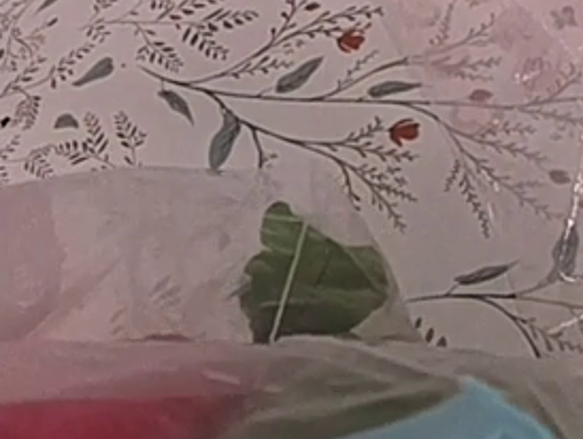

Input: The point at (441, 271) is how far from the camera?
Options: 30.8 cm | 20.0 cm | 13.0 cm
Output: 30.8 cm
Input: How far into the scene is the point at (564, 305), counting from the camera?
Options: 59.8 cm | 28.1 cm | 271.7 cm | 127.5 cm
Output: 28.1 cm
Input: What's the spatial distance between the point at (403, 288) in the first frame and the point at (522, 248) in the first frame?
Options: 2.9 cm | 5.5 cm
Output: 5.5 cm
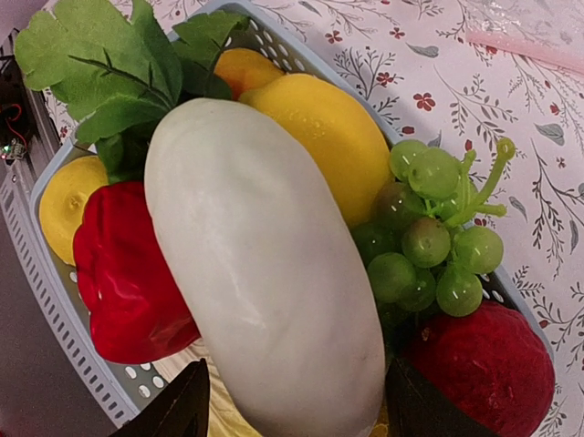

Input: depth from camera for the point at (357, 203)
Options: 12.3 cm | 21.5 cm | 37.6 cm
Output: 12.3 cm
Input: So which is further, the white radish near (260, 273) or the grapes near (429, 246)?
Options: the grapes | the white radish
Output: the grapes
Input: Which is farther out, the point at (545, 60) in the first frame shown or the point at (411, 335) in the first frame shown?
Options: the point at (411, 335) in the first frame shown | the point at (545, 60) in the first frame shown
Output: the point at (545, 60) in the first frame shown
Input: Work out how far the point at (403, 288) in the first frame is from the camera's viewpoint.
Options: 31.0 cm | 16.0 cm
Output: 31.0 cm
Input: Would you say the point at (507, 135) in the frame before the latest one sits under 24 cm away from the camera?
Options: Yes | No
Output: No
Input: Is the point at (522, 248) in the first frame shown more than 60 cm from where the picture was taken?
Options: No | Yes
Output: No
